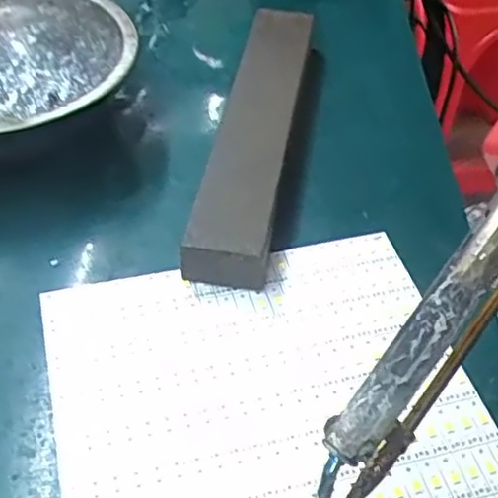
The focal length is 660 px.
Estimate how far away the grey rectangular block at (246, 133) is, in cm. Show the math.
Edges: (273, 9), (219, 287)
Physical span ≈ 13.0 cm
Apparent span = √((273 - 219)² + (287 - 9)²) = 283 px
Depth = focal length × physical span / apparent span = 660 × 13.0 / 283 = 30.3 cm
